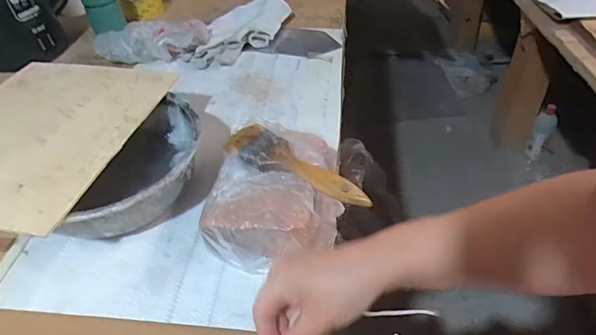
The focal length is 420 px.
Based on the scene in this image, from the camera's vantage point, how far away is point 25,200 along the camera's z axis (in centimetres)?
40.4

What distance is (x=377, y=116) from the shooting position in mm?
1739

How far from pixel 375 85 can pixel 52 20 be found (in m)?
1.307

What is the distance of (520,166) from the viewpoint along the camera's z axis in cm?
153.7

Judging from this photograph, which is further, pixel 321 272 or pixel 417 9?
pixel 417 9

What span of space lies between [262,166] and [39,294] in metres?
0.259

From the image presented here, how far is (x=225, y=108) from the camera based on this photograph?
65.1cm

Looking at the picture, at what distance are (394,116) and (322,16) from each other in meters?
0.944

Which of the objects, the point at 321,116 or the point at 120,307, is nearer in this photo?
the point at 120,307

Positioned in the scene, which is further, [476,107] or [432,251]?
[476,107]

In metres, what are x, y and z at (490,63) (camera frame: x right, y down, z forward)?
(0.916, -0.495, 1.990)

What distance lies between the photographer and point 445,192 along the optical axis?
5.279ft

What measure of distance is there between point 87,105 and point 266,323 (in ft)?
1.205

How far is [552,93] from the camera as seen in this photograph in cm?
129.8

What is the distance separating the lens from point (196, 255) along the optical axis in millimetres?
448

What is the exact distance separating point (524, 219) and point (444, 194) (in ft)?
4.442

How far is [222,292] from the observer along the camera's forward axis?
414mm

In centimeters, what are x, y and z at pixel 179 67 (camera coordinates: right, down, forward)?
(-21.5, -18.2, 75.9)

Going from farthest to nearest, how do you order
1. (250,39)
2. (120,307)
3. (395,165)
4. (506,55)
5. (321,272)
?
(506,55) → (395,165) → (250,39) → (120,307) → (321,272)

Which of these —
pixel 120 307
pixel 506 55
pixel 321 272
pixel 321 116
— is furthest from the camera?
pixel 506 55

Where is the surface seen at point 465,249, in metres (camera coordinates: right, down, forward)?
(0.128, 0.063, 0.319)

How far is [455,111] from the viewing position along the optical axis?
1764mm

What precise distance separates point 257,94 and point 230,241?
0.322 metres
